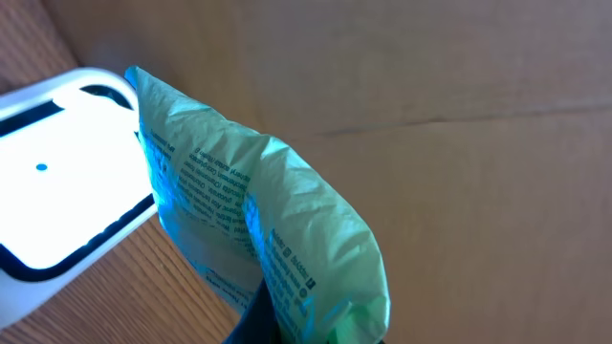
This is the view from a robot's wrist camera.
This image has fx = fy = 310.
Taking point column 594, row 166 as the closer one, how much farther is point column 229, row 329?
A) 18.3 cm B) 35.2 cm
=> A)
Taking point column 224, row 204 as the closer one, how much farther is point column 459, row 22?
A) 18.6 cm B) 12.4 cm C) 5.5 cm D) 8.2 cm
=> D)
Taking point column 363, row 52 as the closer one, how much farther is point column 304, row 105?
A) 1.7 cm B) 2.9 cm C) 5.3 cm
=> B)
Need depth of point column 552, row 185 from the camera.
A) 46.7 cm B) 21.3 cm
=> B)
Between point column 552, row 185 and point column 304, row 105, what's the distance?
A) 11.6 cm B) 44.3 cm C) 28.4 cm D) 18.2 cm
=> D)
